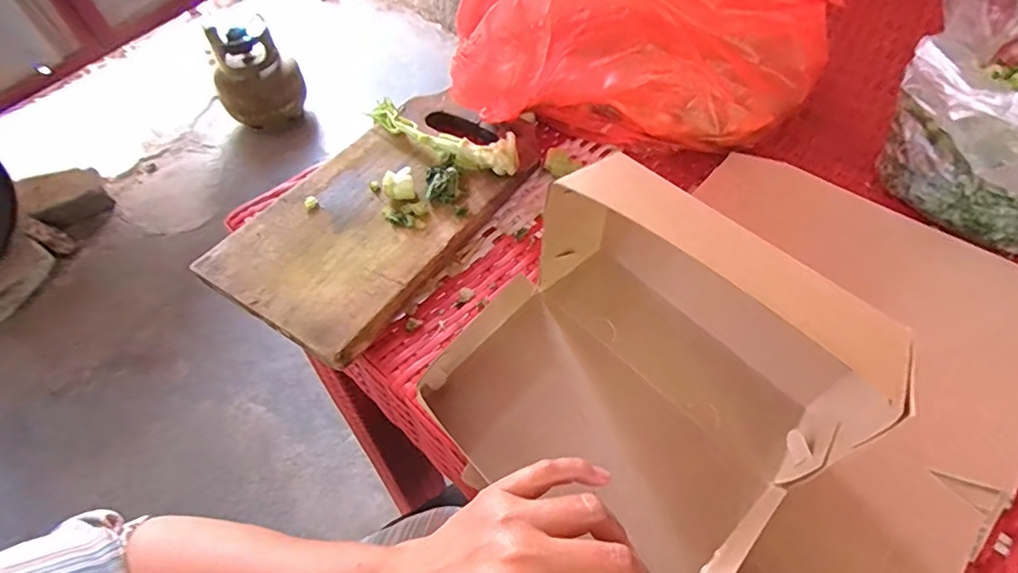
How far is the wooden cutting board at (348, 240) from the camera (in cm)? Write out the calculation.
Endpoints: (262, 321), (528, 122)
True span ≈ 27.0 cm
Span in pixels = √((528 − 262)² + (321 − 122)²) = 332 px
Focal length ≈ 560 px
Depth = focal length × true span / span in pixels = 560 × 27.0 / 332 = 45.5 cm
